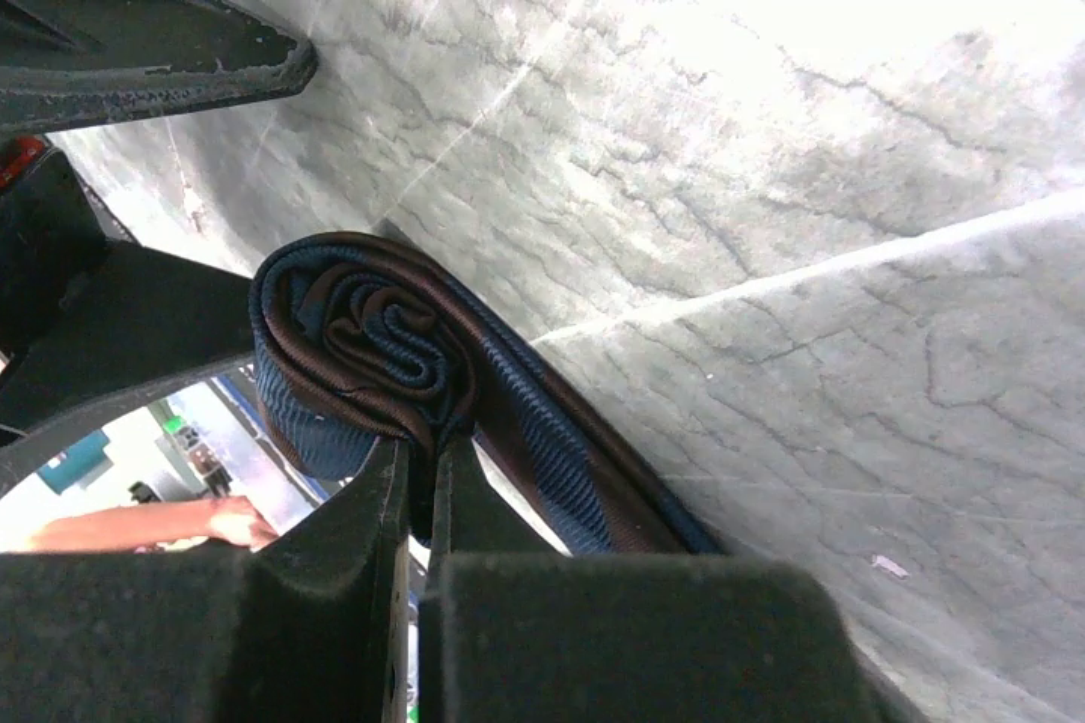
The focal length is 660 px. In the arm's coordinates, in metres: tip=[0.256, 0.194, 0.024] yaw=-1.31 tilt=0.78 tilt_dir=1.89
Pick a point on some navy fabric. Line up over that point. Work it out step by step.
Navy fabric: at (391, 357)
Where the gripper would land: (491, 390)
Offset right in the image ≈ -0.011 m
Offset up in the image ≈ 0.020 m
Image right, in the arm's axes = (cos(yaw), sin(yaw)) = (cos(-1.31), sin(-1.31)) = (0.258, -0.966)
Image up, in the arm's axes = (-sin(yaw), cos(yaw)) = (0.966, 0.258)
Move = offset right × image right + offset up × image up = -0.011 × (0.258, -0.966) + 0.020 × (0.966, 0.258) = (0.016, 0.016) m
New position = tip + move = (0.256, 0.194) + (0.016, 0.016) = (0.272, 0.210) m
Distance to move = √(0.016² + 0.016²) = 0.023 m
Lined up already (within 0.02 m)? 0.023 ≥ 0.02, so no
